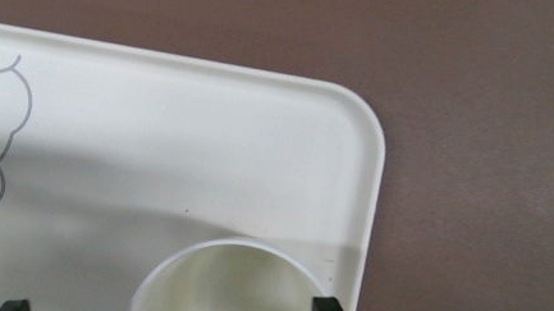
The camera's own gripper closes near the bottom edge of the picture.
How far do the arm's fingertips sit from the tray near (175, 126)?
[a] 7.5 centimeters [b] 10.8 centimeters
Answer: [b]
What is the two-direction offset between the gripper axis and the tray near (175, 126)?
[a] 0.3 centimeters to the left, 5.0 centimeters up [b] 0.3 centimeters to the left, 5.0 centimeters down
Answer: [a]
